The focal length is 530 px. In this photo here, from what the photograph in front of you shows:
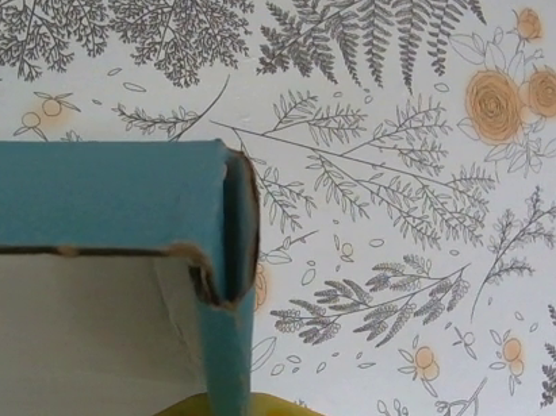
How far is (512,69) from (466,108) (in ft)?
0.141

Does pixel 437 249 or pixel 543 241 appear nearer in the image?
pixel 437 249

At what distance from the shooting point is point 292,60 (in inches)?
9.52

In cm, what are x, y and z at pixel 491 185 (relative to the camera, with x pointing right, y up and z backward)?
(11.2, 1.2, -29.0)

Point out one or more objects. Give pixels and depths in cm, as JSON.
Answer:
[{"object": "paper box", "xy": [20, 191], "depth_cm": 6.1}]

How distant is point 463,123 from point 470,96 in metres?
0.016

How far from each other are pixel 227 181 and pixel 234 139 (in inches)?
6.33

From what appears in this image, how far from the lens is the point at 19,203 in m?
0.059

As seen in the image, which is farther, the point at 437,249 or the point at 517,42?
the point at 517,42

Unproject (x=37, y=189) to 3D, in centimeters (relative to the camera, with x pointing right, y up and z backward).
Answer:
(-2.9, 0.2, -6.1)

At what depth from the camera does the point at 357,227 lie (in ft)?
0.819

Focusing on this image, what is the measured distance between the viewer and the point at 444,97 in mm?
280

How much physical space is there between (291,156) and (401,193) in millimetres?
61

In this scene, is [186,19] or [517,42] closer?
[186,19]

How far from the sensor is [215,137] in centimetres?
22.1

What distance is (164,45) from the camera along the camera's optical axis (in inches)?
8.48

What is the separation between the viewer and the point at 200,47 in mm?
222

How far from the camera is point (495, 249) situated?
28.7 cm
